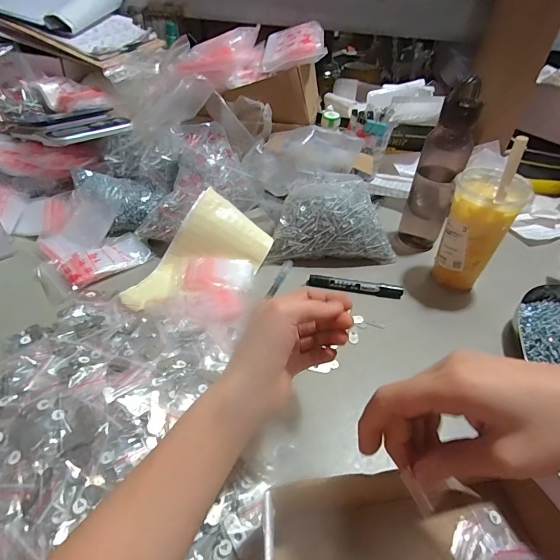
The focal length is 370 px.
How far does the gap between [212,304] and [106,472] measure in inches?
8.37

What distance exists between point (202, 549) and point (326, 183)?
1.609ft

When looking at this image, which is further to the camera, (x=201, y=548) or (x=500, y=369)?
(x=201, y=548)

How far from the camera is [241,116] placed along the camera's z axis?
0.683 metres

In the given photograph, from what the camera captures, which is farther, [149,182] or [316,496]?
[149,182]

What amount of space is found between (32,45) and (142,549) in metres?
0.823

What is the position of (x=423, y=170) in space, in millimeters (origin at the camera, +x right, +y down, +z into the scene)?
(218, -167, 566)

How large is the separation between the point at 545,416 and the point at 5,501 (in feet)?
1.244

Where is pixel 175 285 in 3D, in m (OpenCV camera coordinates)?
(-0.142, 0.008, 0.508)

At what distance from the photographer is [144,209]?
1.956 ft

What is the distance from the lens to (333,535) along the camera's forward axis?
0.296m

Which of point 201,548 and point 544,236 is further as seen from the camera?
point 544,236

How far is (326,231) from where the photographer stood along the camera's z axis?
54.5 centimetres

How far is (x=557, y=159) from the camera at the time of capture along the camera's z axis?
0.774 meters

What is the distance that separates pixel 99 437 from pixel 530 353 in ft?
1.551

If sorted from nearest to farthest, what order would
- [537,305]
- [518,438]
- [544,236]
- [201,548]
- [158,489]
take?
[518,438]
[158,489]
[201,548]
[537,305]
[544,236]

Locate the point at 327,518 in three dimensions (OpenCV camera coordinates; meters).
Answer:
(0.038, 0.194, 0.303)

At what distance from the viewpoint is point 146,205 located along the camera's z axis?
599 millimetres

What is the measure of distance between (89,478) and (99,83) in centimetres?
74.7

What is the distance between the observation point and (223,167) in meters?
0.634

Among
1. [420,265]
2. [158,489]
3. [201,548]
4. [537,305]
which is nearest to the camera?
[158,489]

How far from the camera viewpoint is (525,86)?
737 millimetres

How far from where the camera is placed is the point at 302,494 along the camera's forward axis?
268 mm
